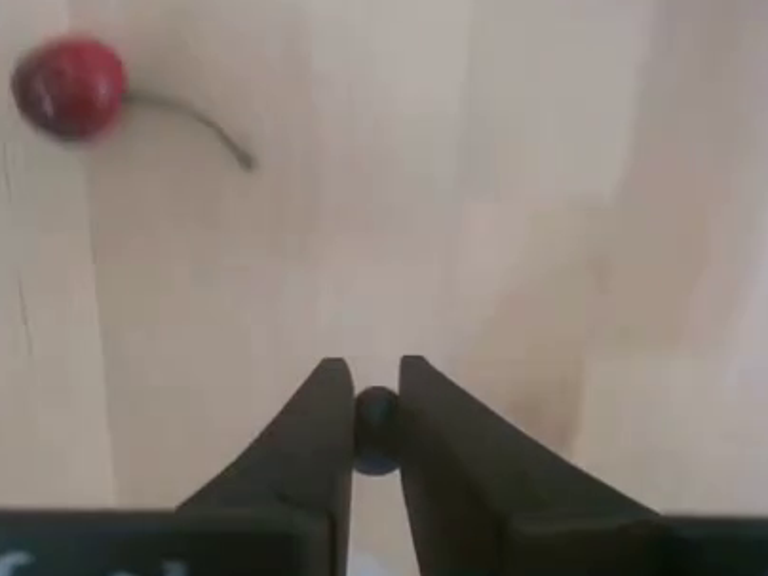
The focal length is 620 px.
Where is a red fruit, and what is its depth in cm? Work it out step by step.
Position in the image: (69, 76)
Opposite edges: (21, 61), (118, 109)
Size in the image = √((118 − 21)² + (109 − 61)²) = 108 px
Physical size ≈ 2.4 cm
Depth = focal length × physical size / size in the image = 620 × 2.4 / 108 = 13.8 cm
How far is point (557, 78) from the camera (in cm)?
15.9
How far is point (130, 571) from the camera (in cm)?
3.6
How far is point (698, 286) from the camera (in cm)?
18.7
